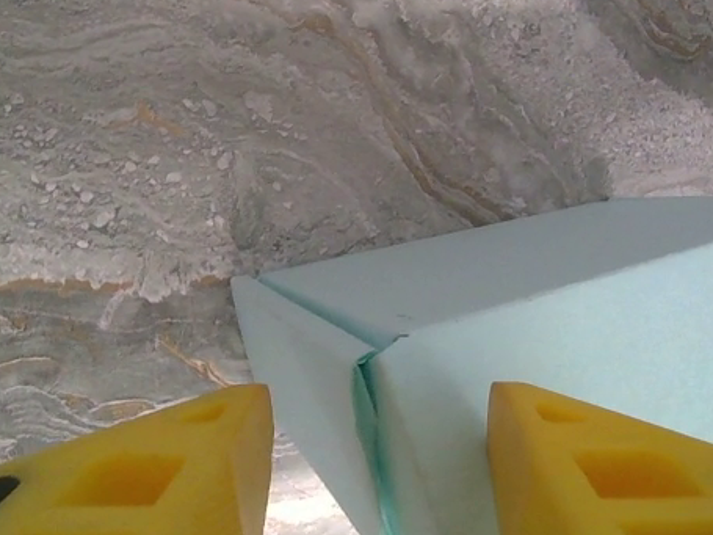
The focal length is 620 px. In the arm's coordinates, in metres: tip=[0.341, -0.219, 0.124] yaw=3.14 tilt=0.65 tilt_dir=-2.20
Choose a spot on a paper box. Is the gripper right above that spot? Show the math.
Paper box: pixel (698, 316)
Going straight down, the gripper lands at: (360, 406)
Gap right in the image ~ 0.071 m
Gap up in the image ~ 0.011 m
Image right, in the arm's axes = (cos(yaw), sin(yaw)) = (cos(3.14), sin(3.14)) = (-1.000, 0.002)
Image up, in the arm's axes = (-sin(yaw), cos(yaw)) = (-0.002, -1.000)
Move = gap right * image right + gap up * image up = 0.071 * (-1.000, 0.002) + 0.011 * (-0.002, -1.000) = (-0.071, -0.011) m
Goal = tip + move = (0.341, -0.219) + (-0.071, -0.011) = (0.270, -0.230) m
Distance to move = sqrt((-0.071)**2 + (-0.011)**2) = 0.072 m
Lined up (within 0.02 m)? 0.072 >= 0.02, so no
